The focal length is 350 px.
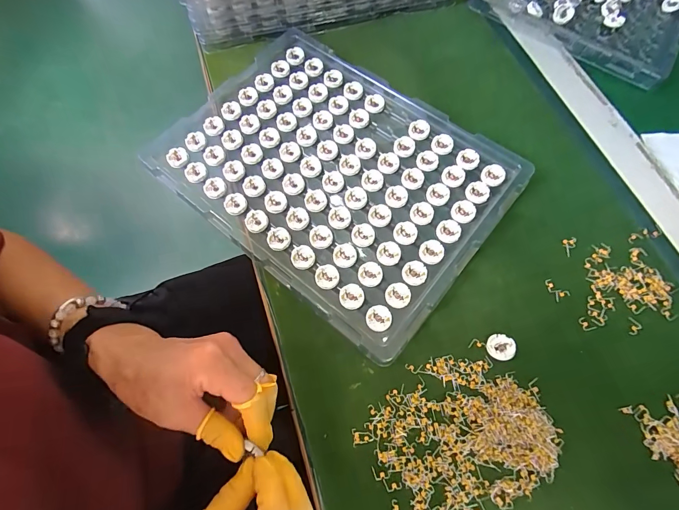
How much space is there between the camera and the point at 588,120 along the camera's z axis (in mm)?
403

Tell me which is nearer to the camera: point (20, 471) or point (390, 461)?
point (20, 471)

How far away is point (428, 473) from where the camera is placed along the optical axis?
27.9 centimetres

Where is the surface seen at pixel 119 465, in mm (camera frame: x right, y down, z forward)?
(-172, 165, 273)

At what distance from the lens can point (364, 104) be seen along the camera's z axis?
1.334 feet

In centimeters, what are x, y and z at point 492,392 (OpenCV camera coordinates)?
(12.9, 11.7, 29.5)

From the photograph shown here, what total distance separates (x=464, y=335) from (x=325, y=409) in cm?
14.1

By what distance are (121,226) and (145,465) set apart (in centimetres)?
142.4

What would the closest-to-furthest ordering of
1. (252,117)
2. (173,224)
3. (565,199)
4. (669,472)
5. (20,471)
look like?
1. (20,471)
2. (669,472)
3. (565,199)
4. (252,117)
5. (173,224)

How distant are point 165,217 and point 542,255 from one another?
145.3 cm

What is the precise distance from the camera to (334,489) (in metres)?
0.28

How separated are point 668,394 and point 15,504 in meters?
0.48

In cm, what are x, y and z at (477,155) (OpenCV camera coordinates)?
(14.9, -10.7, 37.5)

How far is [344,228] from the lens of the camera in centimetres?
35.3

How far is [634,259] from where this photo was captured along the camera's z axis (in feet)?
1.11

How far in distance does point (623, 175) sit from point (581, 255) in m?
0.11

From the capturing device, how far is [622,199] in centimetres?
36.1

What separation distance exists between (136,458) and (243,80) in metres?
0.41

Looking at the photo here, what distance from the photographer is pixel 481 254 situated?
1.138 feet

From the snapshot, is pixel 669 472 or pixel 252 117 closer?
pixel 669 472

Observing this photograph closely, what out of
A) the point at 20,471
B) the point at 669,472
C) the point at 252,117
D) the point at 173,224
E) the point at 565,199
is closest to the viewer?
the point at 20,471

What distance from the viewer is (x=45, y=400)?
24.6 cm
